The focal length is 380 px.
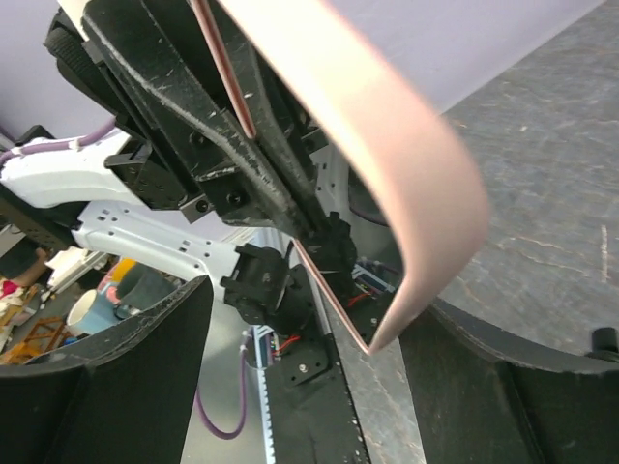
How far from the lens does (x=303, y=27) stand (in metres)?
0.049

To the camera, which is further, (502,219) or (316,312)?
(316,312)

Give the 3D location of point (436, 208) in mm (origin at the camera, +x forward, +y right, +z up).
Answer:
(43, 15, 3)

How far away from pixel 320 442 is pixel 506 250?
311mm

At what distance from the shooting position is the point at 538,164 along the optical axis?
489 millimetres

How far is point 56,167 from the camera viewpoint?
343 mm

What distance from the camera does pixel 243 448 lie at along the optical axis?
48.8 cm

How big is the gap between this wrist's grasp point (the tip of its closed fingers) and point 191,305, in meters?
0.045

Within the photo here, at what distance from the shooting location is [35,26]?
542mm

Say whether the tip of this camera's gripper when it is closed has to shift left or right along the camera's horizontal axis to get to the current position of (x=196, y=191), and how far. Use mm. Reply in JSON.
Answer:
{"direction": "left", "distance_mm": 52}

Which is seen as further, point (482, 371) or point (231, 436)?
point (231, 436)

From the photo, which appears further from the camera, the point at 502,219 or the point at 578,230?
the point at 502,219

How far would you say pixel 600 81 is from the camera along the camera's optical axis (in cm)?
51.1

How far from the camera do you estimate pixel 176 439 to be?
0.107 metres

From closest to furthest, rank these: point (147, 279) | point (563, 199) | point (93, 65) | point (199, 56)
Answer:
point (199, 56) → point (93, 65) → point (563, 199) → point (147, 279)

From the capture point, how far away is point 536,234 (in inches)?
17.10

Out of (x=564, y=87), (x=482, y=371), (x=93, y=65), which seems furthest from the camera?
(x=564, y=87)

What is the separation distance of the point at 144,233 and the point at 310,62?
45.6 cm

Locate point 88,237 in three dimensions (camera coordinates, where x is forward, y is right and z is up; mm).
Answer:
(443, -259, -5)

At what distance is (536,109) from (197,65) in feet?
1.850

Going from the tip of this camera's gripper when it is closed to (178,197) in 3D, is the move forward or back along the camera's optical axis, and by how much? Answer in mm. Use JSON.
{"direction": "forward", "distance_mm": 141}

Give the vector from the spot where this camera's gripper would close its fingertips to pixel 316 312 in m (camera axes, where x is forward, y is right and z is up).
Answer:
(0.401, 0.015, -0.095)

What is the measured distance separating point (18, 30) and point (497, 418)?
28.53 inches

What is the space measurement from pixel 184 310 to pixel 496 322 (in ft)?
1.250

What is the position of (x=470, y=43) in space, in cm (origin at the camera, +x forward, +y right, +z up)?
(67.5, 29.3, 34.0)

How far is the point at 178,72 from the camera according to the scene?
0.138m
